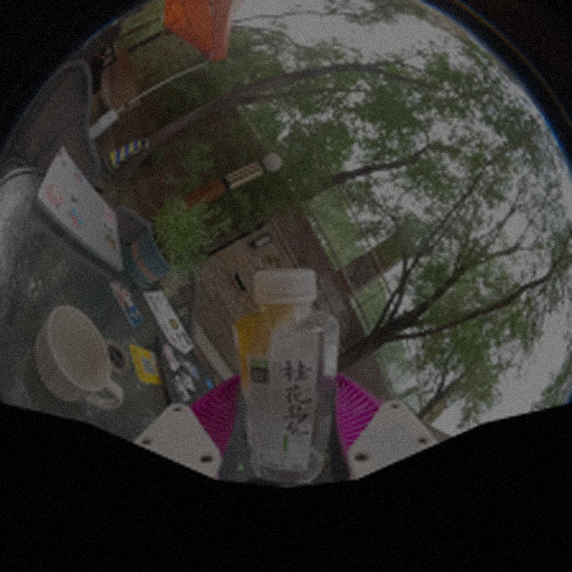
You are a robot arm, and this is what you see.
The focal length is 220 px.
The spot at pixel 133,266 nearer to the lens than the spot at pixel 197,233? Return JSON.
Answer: {"answer": true}
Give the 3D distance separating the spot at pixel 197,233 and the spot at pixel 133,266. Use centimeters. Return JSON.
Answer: {"answer_cm": 19.7}
